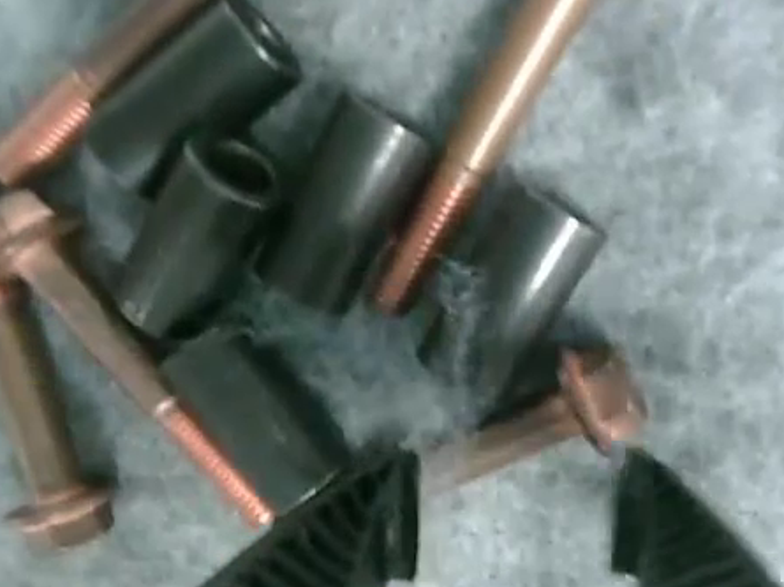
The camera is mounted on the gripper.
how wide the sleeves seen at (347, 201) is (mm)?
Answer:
16mm
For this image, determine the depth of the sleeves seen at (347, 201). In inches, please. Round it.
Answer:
5in
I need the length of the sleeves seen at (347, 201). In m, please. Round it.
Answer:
0.03m
